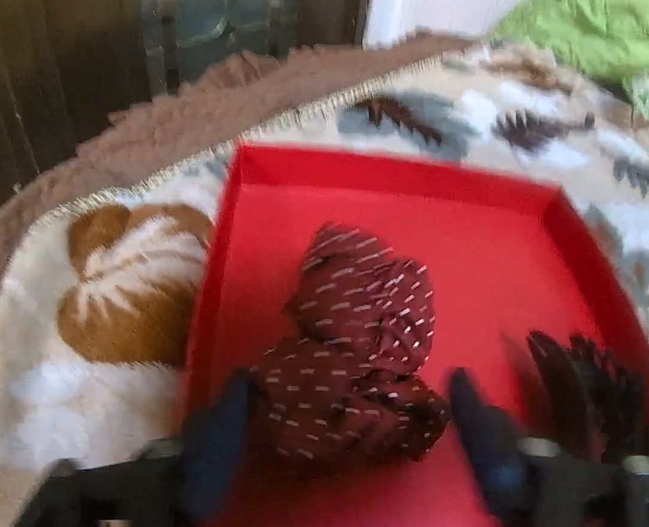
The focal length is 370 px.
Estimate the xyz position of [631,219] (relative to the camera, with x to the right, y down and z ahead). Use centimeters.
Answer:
(31.7, -5.0, 28.5)

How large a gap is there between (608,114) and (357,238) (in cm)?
52.4

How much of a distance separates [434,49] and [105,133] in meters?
0.45

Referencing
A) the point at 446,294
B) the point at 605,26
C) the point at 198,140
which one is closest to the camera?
the point at 446,294

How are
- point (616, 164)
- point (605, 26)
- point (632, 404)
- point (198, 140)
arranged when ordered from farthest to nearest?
1. point (605, 26)
2. point (616, 164)
3. point (198, 140)
4. point (632, 404)

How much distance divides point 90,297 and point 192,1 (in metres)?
0.61

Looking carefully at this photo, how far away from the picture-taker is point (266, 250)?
0.664ft

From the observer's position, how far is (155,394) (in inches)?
5.18

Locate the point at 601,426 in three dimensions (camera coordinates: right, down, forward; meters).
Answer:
(0.121, 0.071, 0.117)

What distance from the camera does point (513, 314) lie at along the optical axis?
0.19 m

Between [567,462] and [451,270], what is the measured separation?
0.15 meters

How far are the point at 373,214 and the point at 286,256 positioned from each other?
6.6 cm

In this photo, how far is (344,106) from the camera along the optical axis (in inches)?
12.80

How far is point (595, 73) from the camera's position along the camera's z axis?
411mm

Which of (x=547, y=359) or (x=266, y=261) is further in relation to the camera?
(x=266, y=261)

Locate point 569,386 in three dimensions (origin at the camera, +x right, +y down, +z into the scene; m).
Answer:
(0.108, 0.054, 0.132)

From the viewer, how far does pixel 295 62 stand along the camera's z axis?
1.267 feet

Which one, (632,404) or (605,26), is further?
(605,26)

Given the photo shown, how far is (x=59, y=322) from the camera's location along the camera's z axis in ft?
0.50

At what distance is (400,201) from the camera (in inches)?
9.59

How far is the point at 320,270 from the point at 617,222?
327mm

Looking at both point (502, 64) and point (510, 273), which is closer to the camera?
point (510, 273)

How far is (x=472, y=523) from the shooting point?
0.378 feet
